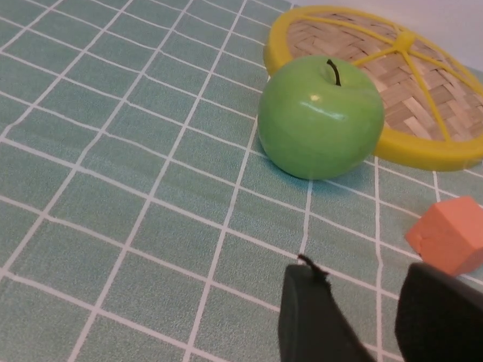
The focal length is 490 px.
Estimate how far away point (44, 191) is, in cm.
26.8
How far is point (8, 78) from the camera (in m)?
0.327
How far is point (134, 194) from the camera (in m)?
0.283
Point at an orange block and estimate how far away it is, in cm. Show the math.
Location: (455, 236)
Edges: (428, 210), (482, 263)
Apparent size = √((482 − 428)² + (263 − 210)²) = 76 px
Physical size ≈ 4.5 cm
Distance = focal length × physical size ÷ apparent size = 490 × 4.5 ÷ 76 = 29.0 cm
